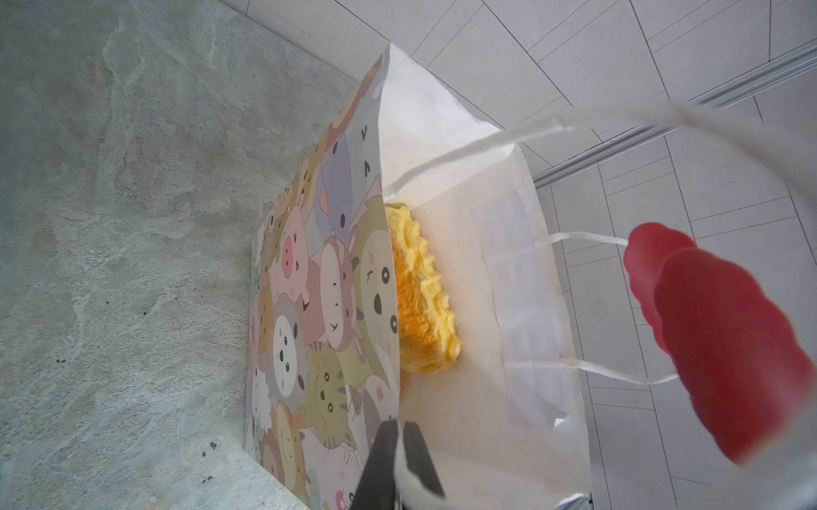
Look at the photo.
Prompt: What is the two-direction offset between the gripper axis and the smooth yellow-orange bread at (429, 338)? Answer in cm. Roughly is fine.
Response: 3 centimetres right and 6 centimetres down

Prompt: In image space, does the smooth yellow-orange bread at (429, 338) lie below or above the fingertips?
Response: above

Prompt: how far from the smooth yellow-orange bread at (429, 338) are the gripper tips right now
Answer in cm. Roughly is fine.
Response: 14 centimetres

